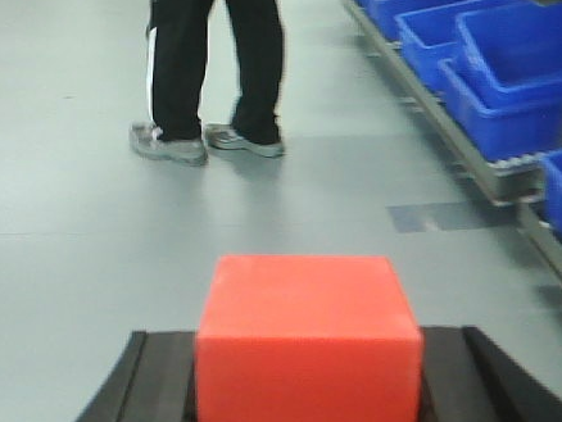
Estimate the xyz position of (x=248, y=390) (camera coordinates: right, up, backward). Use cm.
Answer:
(-0.5, -2.7, -9.7)

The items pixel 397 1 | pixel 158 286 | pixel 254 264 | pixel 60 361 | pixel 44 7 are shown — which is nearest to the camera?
pixel 254 264

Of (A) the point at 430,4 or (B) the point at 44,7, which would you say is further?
(B) the point at 44,7

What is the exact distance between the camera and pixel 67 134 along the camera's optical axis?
7.062ft

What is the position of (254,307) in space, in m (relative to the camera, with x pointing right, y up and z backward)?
(-0.004, -0.015, -0.102)

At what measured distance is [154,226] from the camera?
68.59 inches

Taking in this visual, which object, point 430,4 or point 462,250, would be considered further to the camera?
point 430,4

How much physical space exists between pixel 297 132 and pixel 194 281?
0.81 metres

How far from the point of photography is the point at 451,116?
1.85m

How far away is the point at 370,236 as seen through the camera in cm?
171.7

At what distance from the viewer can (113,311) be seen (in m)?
1.48

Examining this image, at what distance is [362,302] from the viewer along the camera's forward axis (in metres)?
0.10

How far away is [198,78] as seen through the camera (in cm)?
189.0

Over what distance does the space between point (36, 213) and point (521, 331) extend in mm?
1306

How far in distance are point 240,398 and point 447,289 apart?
4.994 feet

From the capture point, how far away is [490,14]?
1.69 m

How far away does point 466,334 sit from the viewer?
106 mm

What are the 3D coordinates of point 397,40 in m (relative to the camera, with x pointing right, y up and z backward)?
(0.433, 0.638, -2.326)

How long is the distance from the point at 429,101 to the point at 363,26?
0.76 m

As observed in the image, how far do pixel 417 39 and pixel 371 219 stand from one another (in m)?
0.63

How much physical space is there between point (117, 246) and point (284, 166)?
601mm

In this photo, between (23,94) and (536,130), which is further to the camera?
(23,94)

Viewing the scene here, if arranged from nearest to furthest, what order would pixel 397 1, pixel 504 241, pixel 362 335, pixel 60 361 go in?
pixel 362 335 < pixel 60 361 < pixel 504 241 < pixel 397 1
